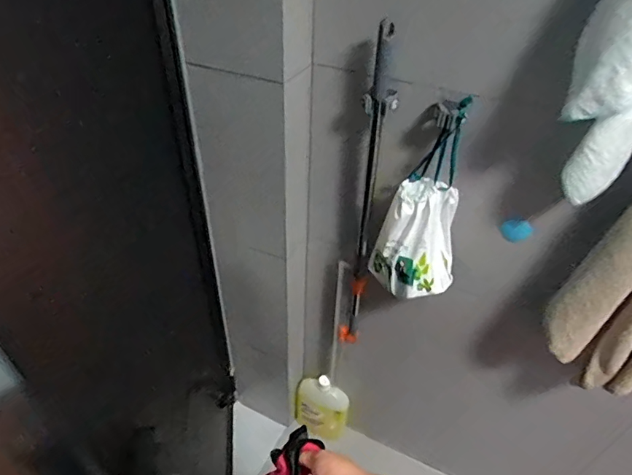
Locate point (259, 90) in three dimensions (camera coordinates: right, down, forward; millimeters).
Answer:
(-100, -257, 821)

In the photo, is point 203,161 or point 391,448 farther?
point 391,448

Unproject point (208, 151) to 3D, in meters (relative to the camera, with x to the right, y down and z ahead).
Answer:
(-0.227, -0.179, 0.964)

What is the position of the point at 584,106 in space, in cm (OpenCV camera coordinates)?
(32.8, -15.9, 59.5)

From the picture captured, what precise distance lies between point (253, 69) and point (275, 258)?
1.459 ft

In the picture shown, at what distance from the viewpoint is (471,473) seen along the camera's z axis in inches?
55.67

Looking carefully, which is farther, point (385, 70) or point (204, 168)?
point (204, 168)

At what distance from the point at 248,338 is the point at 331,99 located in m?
0.768

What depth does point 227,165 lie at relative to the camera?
0.970 metres

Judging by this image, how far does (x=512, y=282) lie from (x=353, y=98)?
0.576 metres

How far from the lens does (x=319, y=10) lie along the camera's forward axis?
796mm

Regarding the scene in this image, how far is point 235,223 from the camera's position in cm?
106.3

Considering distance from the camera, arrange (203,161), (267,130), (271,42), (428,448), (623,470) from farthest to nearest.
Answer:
(428,448)
(623,470)
(203,161)
(267,130)
(271,42)

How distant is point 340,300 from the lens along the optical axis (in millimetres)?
1150

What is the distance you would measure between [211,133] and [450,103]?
0.459 meters

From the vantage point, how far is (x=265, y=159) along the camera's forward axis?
36.36 inches

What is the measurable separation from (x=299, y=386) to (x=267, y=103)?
94.5cm

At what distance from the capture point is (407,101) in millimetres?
788

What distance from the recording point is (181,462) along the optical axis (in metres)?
1.300

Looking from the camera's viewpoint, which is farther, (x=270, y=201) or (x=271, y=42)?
(x=270, y=201)

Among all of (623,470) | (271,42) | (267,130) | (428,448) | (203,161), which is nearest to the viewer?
(271,42)

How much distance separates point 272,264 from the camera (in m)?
1.110

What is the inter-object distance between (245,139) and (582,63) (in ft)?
1.844
